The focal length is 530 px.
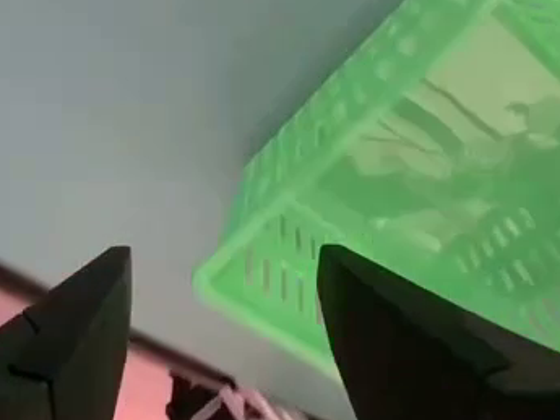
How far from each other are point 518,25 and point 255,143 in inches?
3.18

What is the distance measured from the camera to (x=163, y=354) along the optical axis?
22.9 cm

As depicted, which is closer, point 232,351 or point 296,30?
point 296,30

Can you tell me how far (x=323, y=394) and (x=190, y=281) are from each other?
89 millimetres

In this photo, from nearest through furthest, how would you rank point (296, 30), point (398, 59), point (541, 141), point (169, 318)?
point (398, 59), point (296, 30), point (541, 141), point (169, 318)

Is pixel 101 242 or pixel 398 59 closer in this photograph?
pixel 398 59

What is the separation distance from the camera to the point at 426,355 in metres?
0.077

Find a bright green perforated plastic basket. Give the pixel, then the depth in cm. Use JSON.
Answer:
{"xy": [484, 174], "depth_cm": 18.4}

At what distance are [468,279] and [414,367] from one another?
5.30 inches

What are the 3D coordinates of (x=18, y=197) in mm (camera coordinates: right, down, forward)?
(-95, -4, 181)

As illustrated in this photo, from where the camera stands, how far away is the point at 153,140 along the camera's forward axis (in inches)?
6.76

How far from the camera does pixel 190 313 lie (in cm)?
21.9

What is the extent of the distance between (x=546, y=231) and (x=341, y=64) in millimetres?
94

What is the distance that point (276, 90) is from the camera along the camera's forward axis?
165mm

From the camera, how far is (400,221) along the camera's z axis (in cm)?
19.1

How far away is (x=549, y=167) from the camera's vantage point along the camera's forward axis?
0.605 ft

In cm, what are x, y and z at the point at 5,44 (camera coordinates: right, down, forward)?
(-8.4, -5.1, 14.9)

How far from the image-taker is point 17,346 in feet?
0.203
